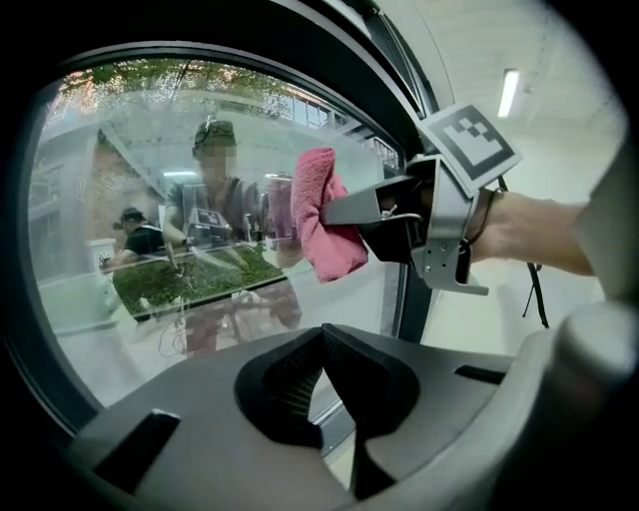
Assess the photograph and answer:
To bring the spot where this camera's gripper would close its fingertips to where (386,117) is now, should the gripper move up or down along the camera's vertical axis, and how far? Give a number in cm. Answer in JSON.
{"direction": "up", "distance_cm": 36.4}

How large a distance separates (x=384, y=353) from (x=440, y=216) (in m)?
0.090

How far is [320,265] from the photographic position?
0.496ft

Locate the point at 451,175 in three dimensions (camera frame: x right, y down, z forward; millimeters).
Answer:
(83, -50, 73)

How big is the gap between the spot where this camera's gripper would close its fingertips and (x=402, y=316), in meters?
0.540

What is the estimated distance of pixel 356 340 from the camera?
7.8 centimetres

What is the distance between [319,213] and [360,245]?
0.057m

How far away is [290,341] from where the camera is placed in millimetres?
79

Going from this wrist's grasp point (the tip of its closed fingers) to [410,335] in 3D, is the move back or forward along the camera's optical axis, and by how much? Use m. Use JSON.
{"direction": "forward", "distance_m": 0.381}

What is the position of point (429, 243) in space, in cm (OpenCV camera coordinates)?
(8.2, -0.7, 10.0)

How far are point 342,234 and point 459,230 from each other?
0.349ft

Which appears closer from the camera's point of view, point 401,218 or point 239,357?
point 239,357

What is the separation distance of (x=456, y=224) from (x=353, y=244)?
3.75 inches

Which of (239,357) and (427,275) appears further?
(427,275)

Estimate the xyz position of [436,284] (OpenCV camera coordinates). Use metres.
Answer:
(0.097, 0.028, 0.108)

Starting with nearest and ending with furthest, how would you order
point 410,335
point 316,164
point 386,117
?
1. point 316,164
2. point 386,117
3. point 410,335

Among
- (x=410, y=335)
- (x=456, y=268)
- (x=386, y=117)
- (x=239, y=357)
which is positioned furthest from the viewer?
(x=410, y=335)

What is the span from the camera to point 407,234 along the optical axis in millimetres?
129

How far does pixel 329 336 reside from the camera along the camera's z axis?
8.9cm

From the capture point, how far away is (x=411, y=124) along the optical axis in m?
0.275

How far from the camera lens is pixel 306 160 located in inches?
5.59

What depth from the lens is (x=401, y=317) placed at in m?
0.515

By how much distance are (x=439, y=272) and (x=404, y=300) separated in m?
0.482

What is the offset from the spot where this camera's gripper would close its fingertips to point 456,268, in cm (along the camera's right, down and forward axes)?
(10.1, -3.9, -1.2)

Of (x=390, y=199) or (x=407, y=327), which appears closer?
(x=390, y=199)

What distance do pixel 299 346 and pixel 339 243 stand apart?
0.350 feet

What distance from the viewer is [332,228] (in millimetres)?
161
